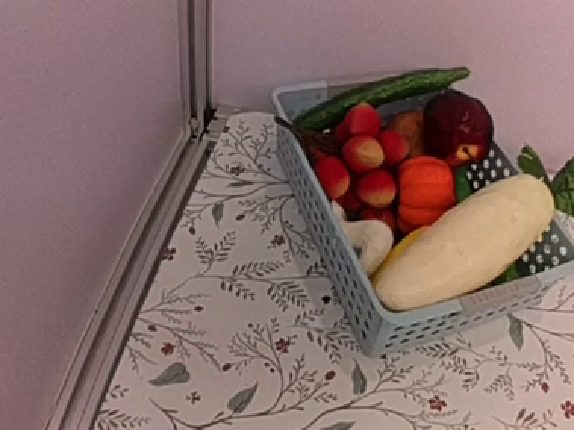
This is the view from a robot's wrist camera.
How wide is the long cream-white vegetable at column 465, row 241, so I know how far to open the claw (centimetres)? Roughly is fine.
6 centimetres

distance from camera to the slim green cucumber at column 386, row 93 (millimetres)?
540 millimetres

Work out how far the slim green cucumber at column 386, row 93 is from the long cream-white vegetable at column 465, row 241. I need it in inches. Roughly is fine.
9 inches

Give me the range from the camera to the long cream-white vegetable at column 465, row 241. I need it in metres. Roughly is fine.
0.38 metres

